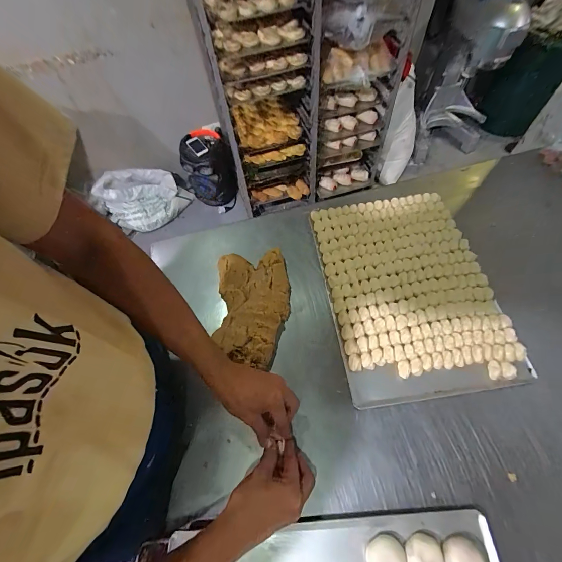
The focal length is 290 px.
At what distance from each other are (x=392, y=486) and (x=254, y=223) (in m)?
0.621

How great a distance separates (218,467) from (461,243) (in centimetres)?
68.5

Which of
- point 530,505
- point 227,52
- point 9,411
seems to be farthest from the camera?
point 227,52

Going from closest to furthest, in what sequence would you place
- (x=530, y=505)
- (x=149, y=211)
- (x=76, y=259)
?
(x=76, y=259) → (x=530, y=505) → (x=149, y=211)

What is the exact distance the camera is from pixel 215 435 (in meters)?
0.528

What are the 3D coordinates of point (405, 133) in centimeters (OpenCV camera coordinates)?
(80.9, -95.9, 190.7)

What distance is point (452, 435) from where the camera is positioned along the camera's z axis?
50.9 centimetres

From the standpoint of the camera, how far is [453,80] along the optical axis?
79.19 inches

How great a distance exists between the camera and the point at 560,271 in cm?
68.4

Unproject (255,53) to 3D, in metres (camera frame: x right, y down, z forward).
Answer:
(-0.102, -0.913, 1.174)

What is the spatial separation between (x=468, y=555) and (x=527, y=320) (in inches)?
21.40

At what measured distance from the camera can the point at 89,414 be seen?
283 millimetres

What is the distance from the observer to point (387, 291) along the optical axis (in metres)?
0.632

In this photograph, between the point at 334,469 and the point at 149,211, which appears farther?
the point at 149,211

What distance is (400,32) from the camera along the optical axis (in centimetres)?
167.8

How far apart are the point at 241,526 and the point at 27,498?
0.236 meters

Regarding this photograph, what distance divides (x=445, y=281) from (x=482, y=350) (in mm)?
154

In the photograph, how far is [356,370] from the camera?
563 mm

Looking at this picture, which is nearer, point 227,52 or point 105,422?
point 105,422

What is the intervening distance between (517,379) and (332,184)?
1549 mm

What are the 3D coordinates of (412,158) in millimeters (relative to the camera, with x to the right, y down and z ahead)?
(1028, -957, 2284)

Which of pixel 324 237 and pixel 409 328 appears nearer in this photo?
pixel 409 328

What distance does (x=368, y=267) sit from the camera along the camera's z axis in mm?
662
